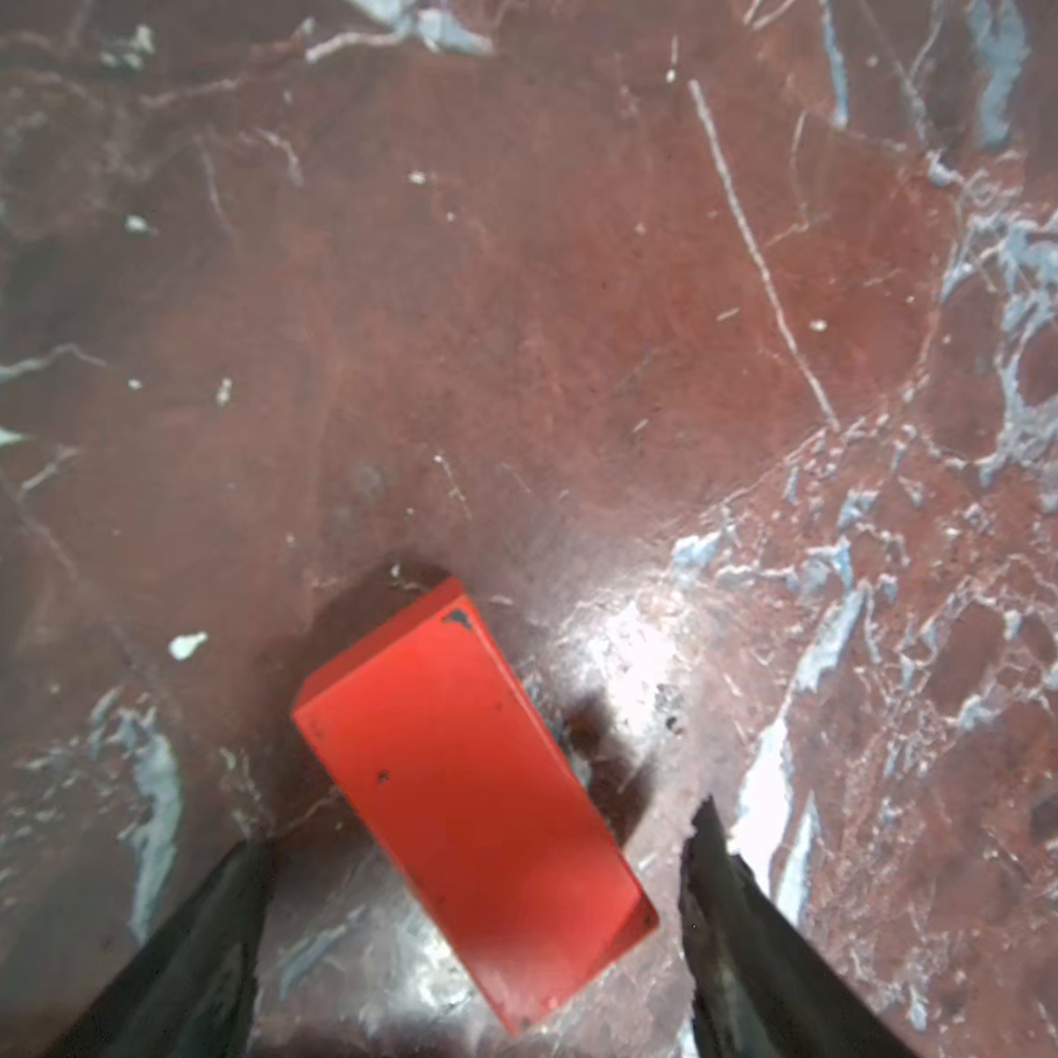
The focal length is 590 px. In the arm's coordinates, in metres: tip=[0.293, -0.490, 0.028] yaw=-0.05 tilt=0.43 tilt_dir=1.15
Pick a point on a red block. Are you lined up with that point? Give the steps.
Red block: pixel (461, 796)
Where the gripper would land: (472, 861)
Offset right in the picture ≈ -0.003 m
Offset up in the picture ≈ 0.013 m
Picture right, in the arm's axes = (cos(yaw), sin(yaw)) = (cos(-0.05), sin(-0.05)) = (0.999, -0.050)
Picture up, in the arm's axes = (-sin(yaw), cos(yaw)) = (0.050, 0.999)
Move = offset right × picture right + offset up × picture up = -0.003 × (0.999, -0.050) + 0.013 × (0.050, 0.999) = (-0.002, 0.013) m
Goal = tip + move = (0.293, -0.490) + (-0.002, 0.013) = (0.291, -0.477) m
Length of the move = √((-0.002)² + 0.013²) = 0.013 m
Lined up (within 0.02 m)? 0.013 < 0.02, so yes
